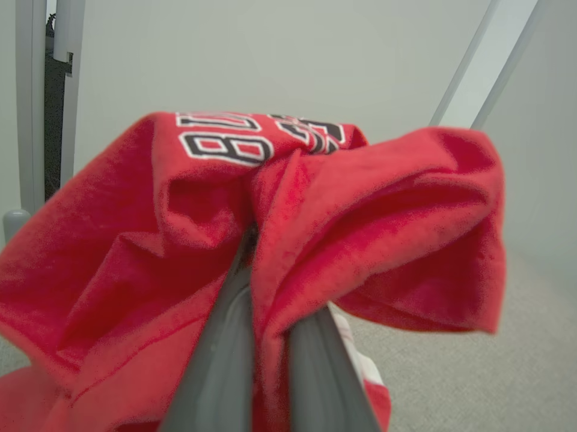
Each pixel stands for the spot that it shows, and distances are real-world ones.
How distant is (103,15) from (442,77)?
0.951 metres

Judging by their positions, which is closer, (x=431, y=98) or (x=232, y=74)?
(x=232, y=74)

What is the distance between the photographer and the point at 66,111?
0.415 m

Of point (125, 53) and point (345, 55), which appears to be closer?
point (125, 53)

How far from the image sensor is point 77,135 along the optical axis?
17.33 inches

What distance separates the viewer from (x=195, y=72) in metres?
0.497

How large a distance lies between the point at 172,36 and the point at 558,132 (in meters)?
0.904

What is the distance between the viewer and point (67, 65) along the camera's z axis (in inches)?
15.30

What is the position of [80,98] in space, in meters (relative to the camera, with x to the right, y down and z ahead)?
(-0.313, -0.178, 0.417)

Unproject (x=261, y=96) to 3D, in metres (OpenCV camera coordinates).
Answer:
(-0.056, -0.245, 0.600)

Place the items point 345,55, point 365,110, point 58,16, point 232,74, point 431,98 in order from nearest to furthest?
point 58,16 < point 232,74 < point 345,55 < point 365,110 < point 431,98

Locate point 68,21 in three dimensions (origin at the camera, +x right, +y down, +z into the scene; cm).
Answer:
(-29.6, -26.3, 36.5)

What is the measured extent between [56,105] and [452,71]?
1.084 meters

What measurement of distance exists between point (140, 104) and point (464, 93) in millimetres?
990

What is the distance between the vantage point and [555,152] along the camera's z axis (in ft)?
2.427

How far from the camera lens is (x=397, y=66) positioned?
31.25 inches

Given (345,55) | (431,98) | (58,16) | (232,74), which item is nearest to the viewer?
(58,16)

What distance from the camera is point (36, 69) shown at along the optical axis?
0.372 m

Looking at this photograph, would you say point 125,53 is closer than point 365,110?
Yes

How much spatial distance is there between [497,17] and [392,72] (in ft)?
1.292

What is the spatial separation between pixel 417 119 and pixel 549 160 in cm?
38.1

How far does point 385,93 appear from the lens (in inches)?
32.53

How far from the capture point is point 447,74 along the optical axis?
3.121 ft
